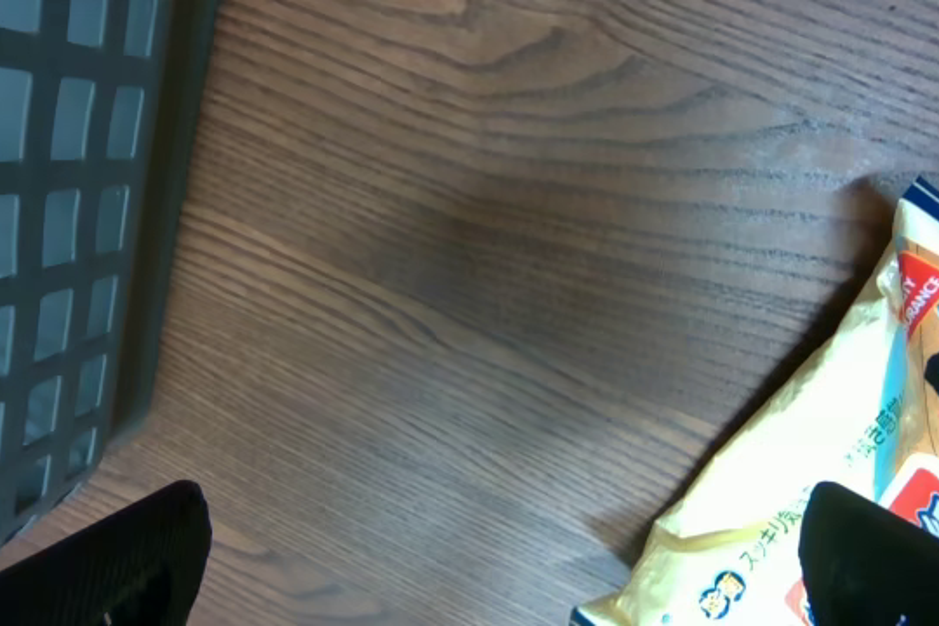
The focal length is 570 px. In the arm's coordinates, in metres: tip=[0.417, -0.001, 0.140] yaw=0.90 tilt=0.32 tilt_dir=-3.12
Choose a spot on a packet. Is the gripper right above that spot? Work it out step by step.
Packet: pixel (906, 416)
Where the gripper would land: (565, 323)
Offset right in the picture ≈ 0.119 m
Offset up in the picture ≈ -0.019 m
Picture right, in the arm's axes = (cos(yaw), sin(yaw)) = (cos(0.90), sin(0.90)) = (0.622, 0.783)
Picture up, in the arm's axes = (-sin(yaw), cos(yaw)) = (-0.783, 0.622)
Move = offset right × picture right + offset up × picture up = 0.119 × (0.622, 0.783) + (-0.019) × (-0.783, 0.622) = (0.089, 0.081) m
Target = tip + move = (0.417, -0.001) + (0.089, 0.081) = (0.506, 0.080) m
Length of the move = √(0.089² + 0.081²) = 0.120 m
Lined up (within 0.02 m)? 0.120 ≥ 0.02, so no
